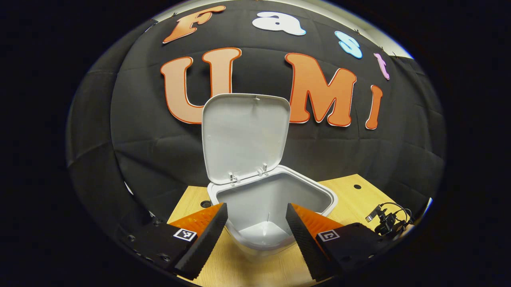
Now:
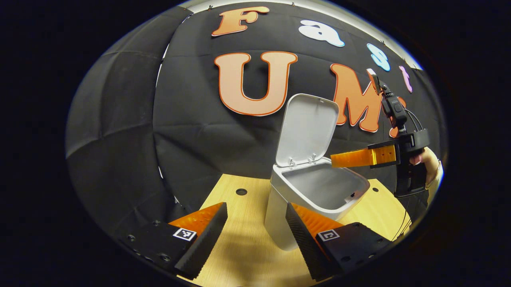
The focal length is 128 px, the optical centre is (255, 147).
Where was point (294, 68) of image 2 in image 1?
[240, 64]
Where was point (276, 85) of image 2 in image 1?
[219, 87]
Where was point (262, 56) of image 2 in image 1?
[204, 57]
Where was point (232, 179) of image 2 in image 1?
[198, 191]
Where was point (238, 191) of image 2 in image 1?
[202, 203]
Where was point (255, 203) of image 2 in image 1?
hidden
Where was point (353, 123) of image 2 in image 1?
[319, 119]
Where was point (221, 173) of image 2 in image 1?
[187, 185]
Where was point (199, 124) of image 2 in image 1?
[152, 139]
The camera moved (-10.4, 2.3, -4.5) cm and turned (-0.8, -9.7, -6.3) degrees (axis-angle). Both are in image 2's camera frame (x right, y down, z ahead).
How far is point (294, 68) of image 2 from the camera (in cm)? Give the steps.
In image 1: (240, 64)
Lens distortion: too large to triangulate
Depth ≈ 38.6 cm
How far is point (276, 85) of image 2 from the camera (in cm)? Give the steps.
In image 1: (219, 87)
Lens distortion: too large to triangulate
Depth ≈ 41.8 cm
